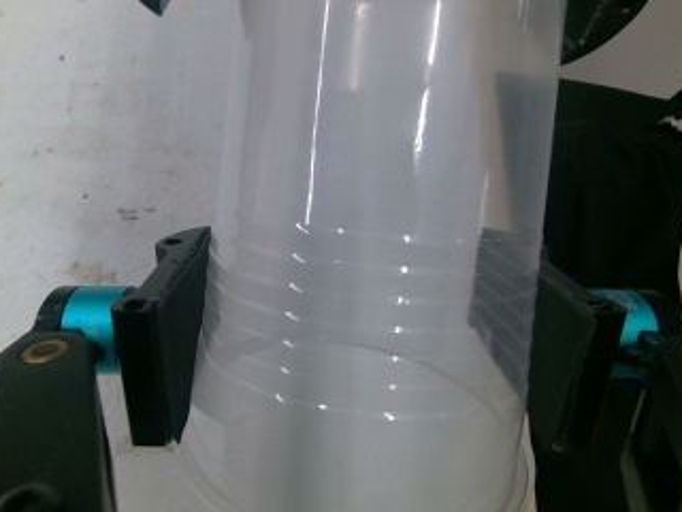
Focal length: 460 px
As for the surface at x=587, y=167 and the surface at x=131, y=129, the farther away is the surface at x=587, y=167.
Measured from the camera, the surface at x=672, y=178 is 35.2 centimeters away.
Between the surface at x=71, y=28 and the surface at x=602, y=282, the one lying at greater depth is the surface at x=602, y=282.
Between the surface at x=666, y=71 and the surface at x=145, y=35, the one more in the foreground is the surface at x=145, y=35.
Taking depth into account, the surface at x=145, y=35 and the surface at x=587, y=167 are 30.1 centimeters apart.
